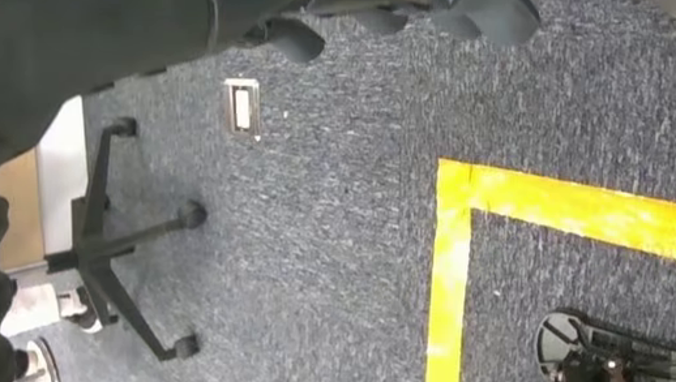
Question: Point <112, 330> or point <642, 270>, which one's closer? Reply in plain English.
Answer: Between point <642, 270> and point <112, 330>, the lens is nearest to point <642, 270>.

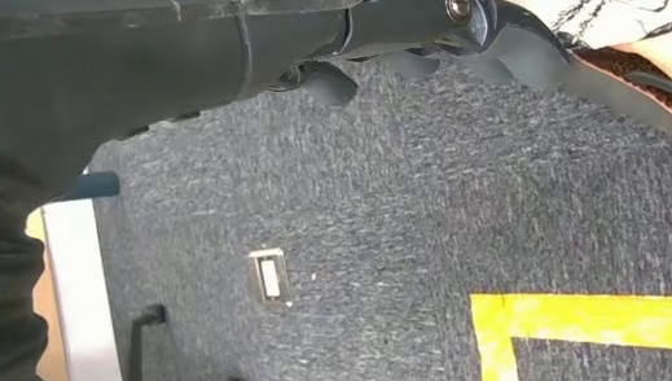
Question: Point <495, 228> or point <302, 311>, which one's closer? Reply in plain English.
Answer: Between point <302, 311> and point <495, 228>, the lens is nearest to point <495, 228>.

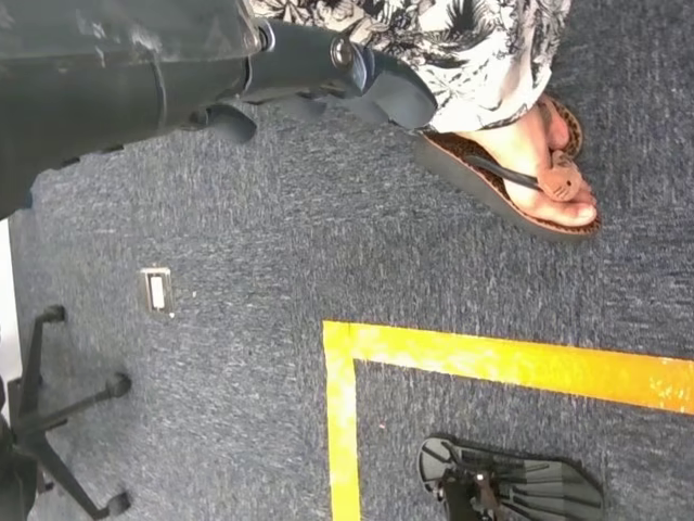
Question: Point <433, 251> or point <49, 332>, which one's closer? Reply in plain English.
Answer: Between point <49, 332> and point <433, 251>, the lens is nearest to point <433, 251>.

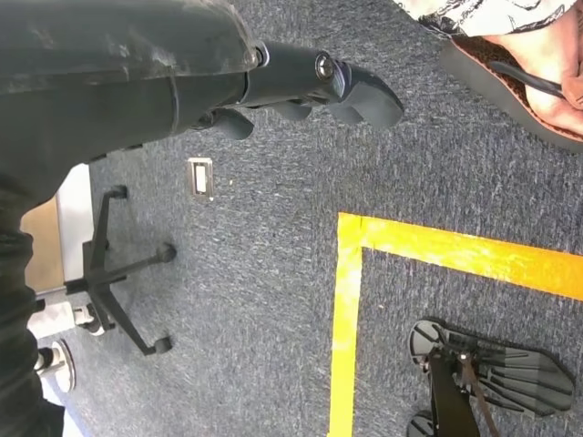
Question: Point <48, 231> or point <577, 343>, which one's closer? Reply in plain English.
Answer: Between point <577, 343> and point <48, 231>, the lens is nearest to point <577, 343>.

